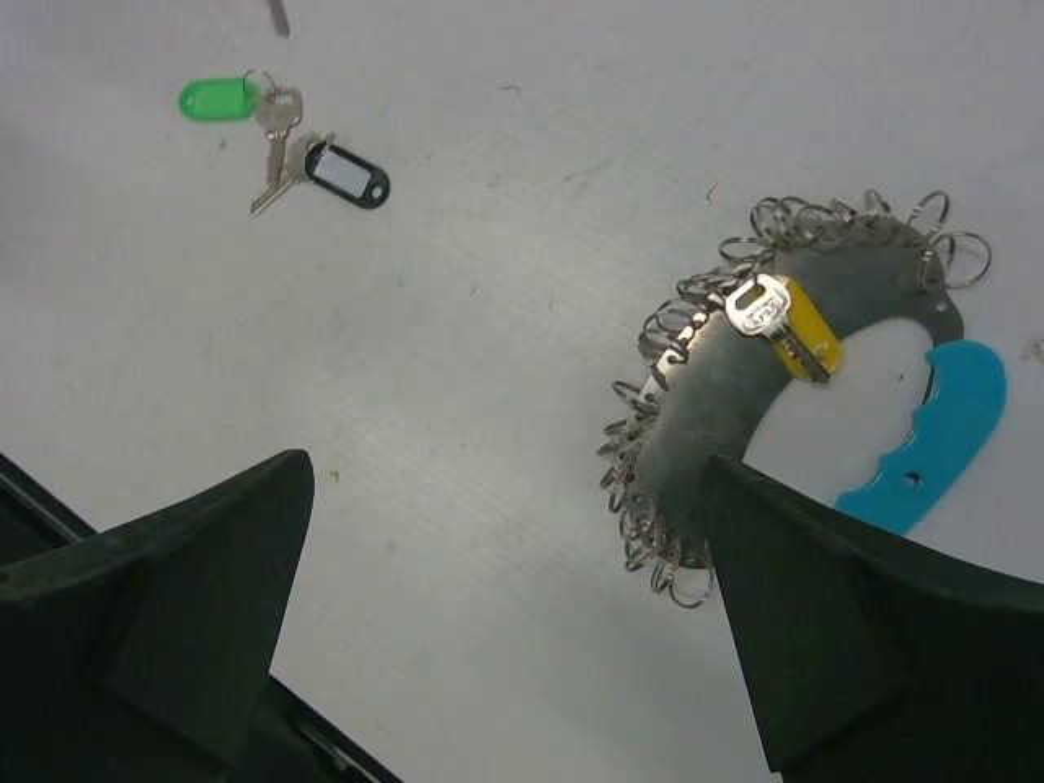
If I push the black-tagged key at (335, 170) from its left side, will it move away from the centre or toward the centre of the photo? toward the centre
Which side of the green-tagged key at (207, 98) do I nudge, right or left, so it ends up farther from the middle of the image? right
